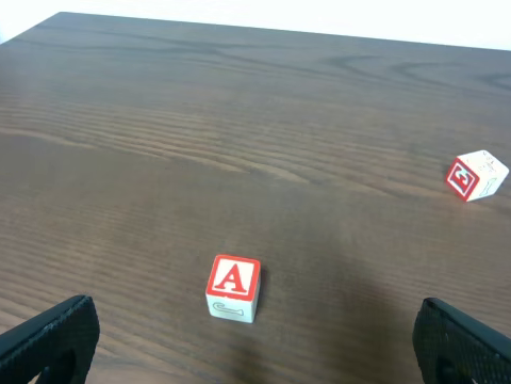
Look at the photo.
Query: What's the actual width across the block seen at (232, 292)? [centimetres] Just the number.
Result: 3.2
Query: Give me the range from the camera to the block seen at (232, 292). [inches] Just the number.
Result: 8.4
